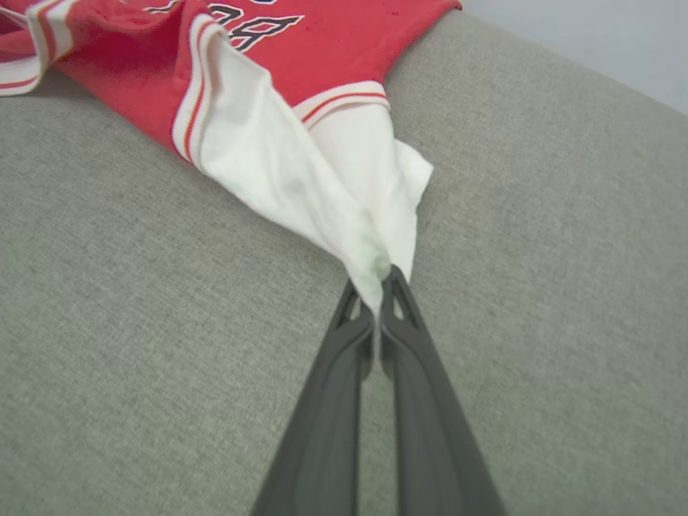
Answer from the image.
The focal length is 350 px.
depth of point (131, 135)
Use m. Reply in plain English.
Close to 0.185 m.
In three-dimensional space, how far apart are point (374, 410) and point (470, 206)? Use m. Reply in plain English.
That's roughly 0.114 m.
Okay, how far behind point (568, 469) does point (470, 206) sit? Use m. Reply in plain English.
Depth difference is 0.048 m.
